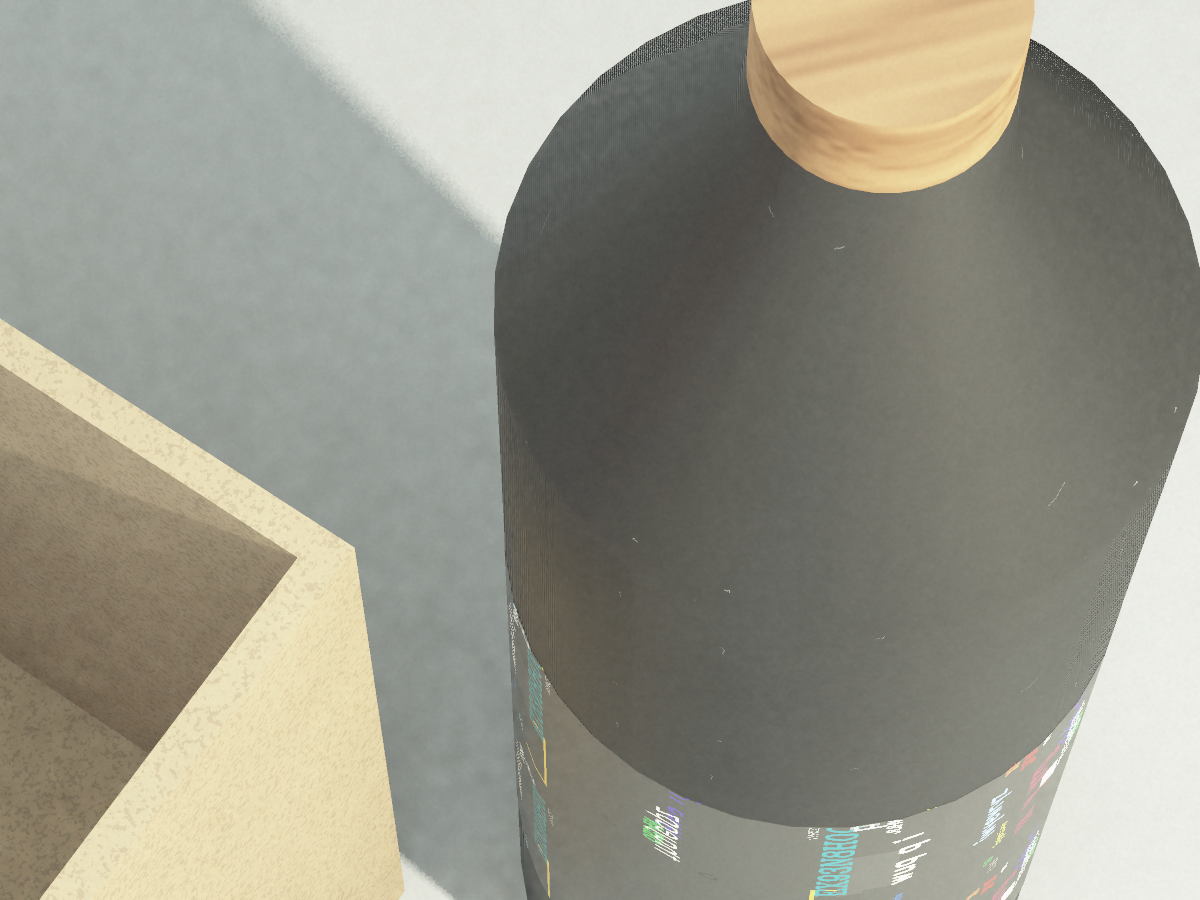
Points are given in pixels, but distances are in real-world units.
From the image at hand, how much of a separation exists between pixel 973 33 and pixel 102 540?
0.23m

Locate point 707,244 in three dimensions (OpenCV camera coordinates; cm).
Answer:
(1.2, -2.3, 46.6)

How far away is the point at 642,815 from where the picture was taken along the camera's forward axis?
58.4 cm

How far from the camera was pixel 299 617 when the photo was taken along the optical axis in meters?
0.56

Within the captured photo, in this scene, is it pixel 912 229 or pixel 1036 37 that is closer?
pixel 912 229

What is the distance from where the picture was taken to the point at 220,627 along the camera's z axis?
0.62 m

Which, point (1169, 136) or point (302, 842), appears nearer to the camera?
point (302, 842)

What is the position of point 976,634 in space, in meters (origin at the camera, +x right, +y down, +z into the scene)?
(0.046, 0.022, 0.499)

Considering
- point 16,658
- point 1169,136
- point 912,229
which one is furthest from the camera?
point 1169,136

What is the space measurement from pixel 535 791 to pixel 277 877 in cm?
4.2

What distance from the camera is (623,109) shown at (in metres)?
0.49

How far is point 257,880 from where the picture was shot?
24.43 inches

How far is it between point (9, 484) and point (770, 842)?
0.14 m

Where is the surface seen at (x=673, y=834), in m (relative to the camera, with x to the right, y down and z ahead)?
(0.010, 0.054, 0.583)

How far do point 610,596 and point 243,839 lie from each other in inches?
4.30

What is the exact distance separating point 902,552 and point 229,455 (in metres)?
0.29

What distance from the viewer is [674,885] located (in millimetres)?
606

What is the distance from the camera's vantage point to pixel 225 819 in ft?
1.91

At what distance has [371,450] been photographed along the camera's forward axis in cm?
75.2

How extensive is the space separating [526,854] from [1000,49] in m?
0.28

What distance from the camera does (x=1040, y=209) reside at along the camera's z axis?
0.47 meters

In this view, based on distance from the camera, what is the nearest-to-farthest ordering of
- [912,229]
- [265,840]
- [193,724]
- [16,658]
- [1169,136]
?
[912,229], [193,724], [265,840], [16,658], [1169,136]

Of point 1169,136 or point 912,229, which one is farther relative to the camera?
point 1169,136
